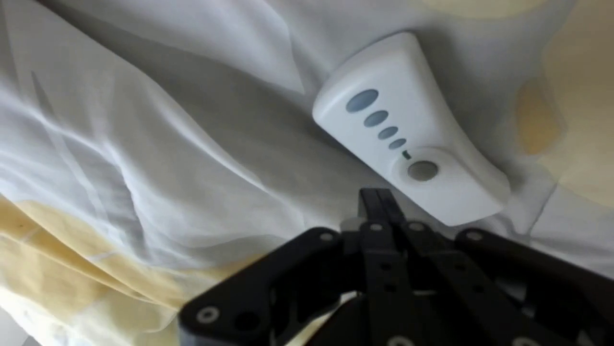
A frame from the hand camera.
Operator: How far are the round grey button seen at (423, 170) and the white remote seen at (434, 127) from each other (cm)? Answer in JSON.
Robot: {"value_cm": 2.6}
Operator: How far are the surface at (445, 61) and the surface at (73, 68) from each other (cm)? Answer in JSON.
Robot: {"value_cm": 16.8}
Operator: How far are the surface at (41, 205) and the surface at (375, 55) from each other (cm)? Answer in JSON.
Robot: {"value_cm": 21.2}
Operator: How far are the surface at (407, 279) and the surface at (422, 115) from each other (cm)? Answer in JSON.
Robot: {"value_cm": 9.8}
Operator: how far away is the surface at (445, 61) from the camera in this shot
Report lengths in cm. Answer in JSON.
Robot: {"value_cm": 17.0}
Operator: Estimate depth: the round grey button seen at (423, 170). Report lengths in cm. Answer in JSON.
Robot: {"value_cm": 18.7}
Operator: I'd like the distance from the camera to the white remote seen at (434, 127). Report lengths in cm. Answer in JSON.
Robot: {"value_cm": 17.1}
